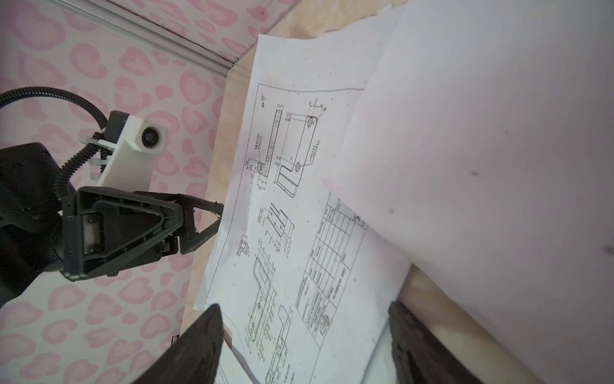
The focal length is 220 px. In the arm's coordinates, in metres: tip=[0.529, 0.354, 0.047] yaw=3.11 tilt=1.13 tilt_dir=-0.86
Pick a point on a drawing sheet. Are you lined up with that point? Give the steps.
Drawing sheet: at (303, 279)
Going straight down, the gripper lands at: (365, 303)
Offset right in the image ≈ -0.052 m
Offset up in the image ≈ 0.007 m
Image right, in the arm's axes = (cos(yaw), sin(yaw)) = (cos(3.11), sin(3.11)) = (-1.000, 0.032)
Image up, in the arm's axes = (-sin(yaw), cos(yaw)) = (-0.032, -1.000)
Move = offset right × image right + offset up × image up = -0.052 × (-1.000, 0.032) + 0.007 × (-0.032, -1.000) = (0.052, -0.009) m
Target = tip + move = (0.529, 0.354) + (0.052, -0.009) = (0.581, 0.345) m
Distance to move = √(0.052² + (-0.009)²) = 0.053 m
Lined up (within 0.02 m)? 0.053 ≥ 0.02, so no
